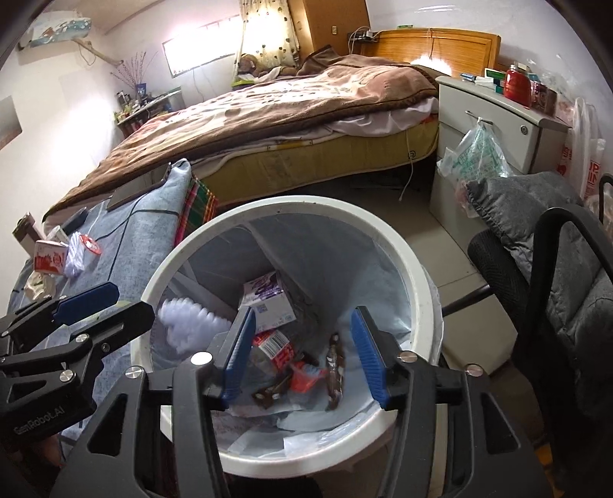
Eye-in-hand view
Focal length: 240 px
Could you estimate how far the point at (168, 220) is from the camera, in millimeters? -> Close to 293 millimeters.
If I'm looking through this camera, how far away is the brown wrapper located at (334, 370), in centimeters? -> 23.8 centimeters from the camera.
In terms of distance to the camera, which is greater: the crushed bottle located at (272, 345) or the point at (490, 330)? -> The more distant is the point at (490, 330).
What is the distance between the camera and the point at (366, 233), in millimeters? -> Depth: 201 millimeters.
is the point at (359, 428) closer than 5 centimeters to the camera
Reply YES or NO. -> NO
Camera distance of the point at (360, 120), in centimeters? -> Its depth is about 64.2 centimeters.
